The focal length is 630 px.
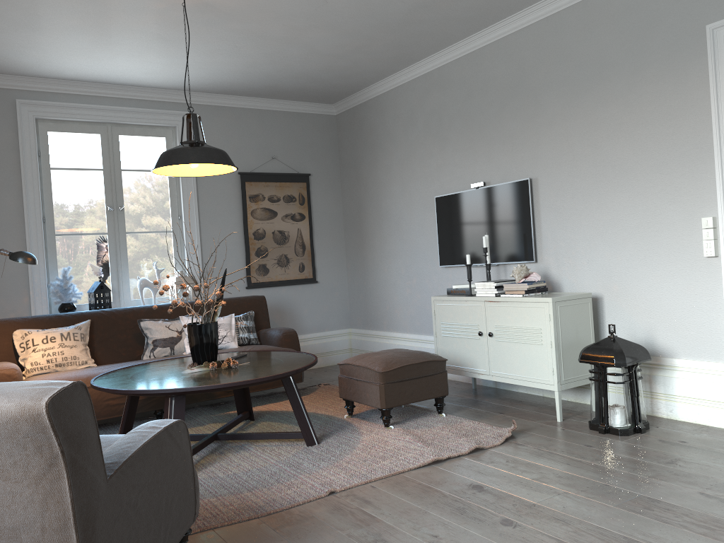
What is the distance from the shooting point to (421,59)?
5.34 m

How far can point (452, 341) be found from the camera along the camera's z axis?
458cm

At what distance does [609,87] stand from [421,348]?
2734 millimetres

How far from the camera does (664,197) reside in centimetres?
370

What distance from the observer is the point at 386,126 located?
598 cm

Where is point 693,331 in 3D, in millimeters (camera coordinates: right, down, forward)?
(1903, 371, 3601)

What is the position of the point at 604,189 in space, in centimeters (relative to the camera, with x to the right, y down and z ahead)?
(156, -50, 403)

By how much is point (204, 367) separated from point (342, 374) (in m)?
0.96

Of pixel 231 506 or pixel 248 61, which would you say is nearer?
pixel 231 506

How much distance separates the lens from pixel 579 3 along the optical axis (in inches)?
161

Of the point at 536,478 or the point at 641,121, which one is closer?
the point at 536,478

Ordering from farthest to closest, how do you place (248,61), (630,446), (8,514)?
(248,61)
(630,446)
(8,514)

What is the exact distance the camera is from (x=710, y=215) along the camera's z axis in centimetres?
348

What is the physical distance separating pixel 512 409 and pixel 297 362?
151 centimetres

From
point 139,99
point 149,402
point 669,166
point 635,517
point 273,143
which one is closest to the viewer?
point 635,517

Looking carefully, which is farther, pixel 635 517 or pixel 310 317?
pixel 310 317

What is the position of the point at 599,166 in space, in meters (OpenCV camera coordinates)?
(1.53, -0.65, 4.05)

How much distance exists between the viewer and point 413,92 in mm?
5595

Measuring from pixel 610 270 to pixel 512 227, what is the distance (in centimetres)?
85

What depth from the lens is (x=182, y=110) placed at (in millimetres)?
5826

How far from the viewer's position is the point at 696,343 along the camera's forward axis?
359 cm

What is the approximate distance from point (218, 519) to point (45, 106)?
403 centimetres

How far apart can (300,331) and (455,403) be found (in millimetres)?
2356
